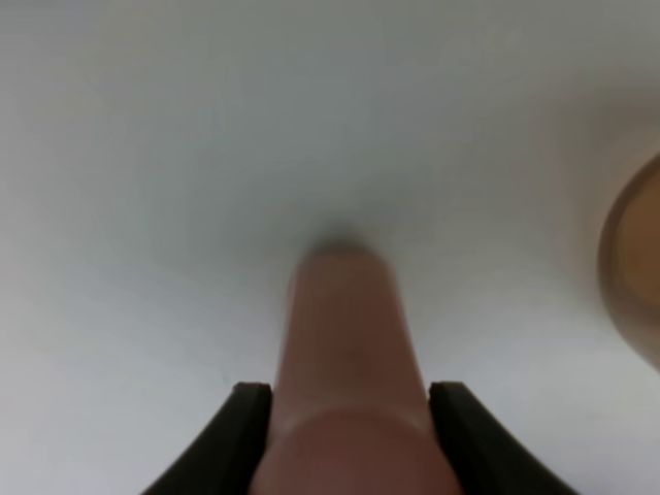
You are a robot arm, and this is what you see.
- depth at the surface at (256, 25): 0.142 metres
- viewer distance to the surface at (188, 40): 0.142 metres
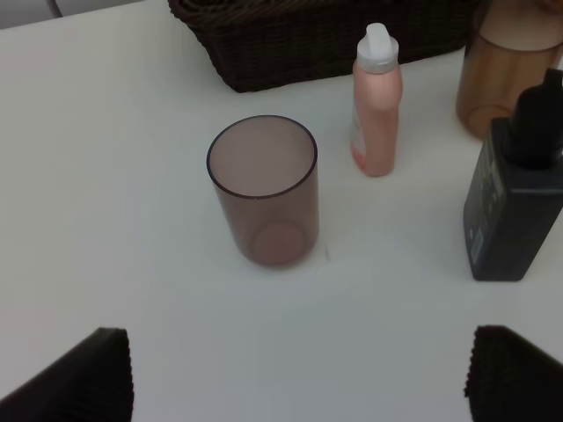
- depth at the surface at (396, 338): 0.375 metres
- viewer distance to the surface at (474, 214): 0.381 metres
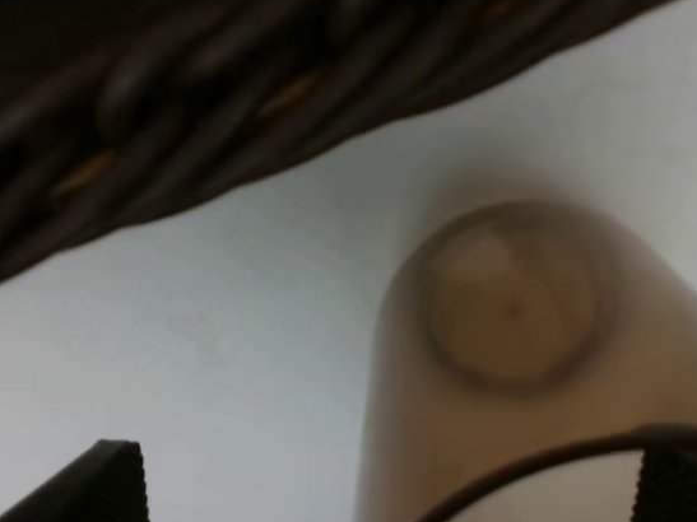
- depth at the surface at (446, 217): 0.162 metres
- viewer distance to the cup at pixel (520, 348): 0.174 metres
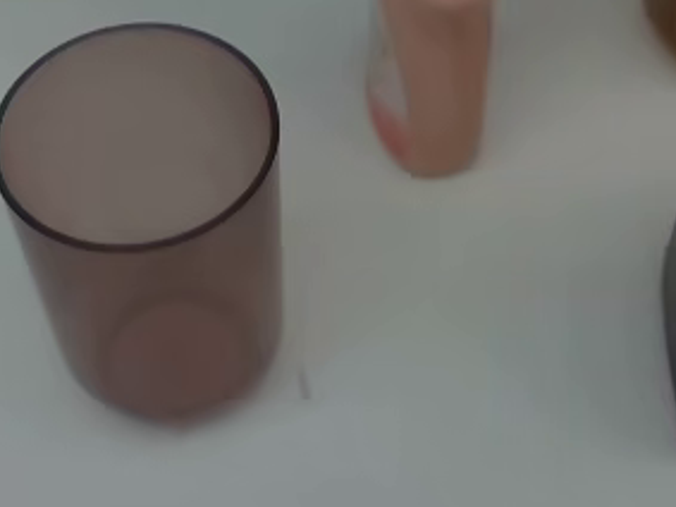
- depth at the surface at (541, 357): 0.416 metres
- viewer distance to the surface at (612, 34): 0.484 metres
